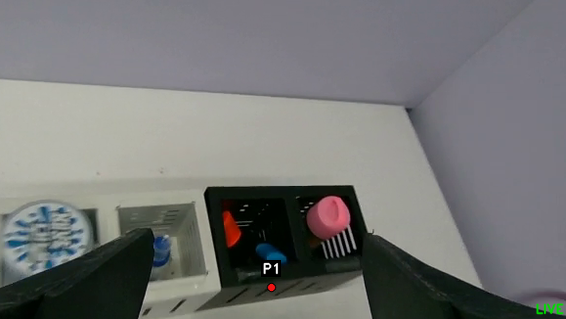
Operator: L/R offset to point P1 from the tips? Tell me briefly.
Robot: Probably 0.6 cm right.
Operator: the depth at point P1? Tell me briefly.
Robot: About 41.3 cm.
